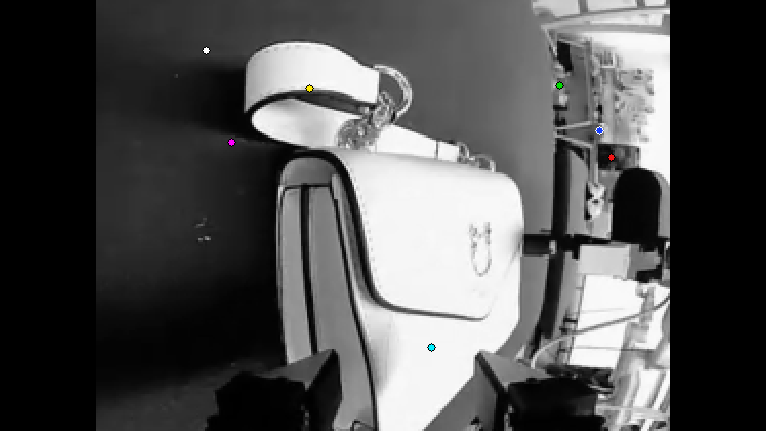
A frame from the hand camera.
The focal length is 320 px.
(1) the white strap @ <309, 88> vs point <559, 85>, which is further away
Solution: point <559, 85>
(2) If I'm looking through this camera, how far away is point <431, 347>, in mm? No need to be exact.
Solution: 147
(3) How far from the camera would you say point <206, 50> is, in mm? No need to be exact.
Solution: 104
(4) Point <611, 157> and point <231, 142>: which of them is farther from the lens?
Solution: point <611, 157>
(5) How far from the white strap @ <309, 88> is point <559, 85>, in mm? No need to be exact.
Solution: 4242
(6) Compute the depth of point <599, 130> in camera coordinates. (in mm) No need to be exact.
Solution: 3582
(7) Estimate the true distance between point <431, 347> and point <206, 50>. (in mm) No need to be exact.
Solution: 171
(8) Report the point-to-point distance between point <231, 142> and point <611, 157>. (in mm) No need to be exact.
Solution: 4780
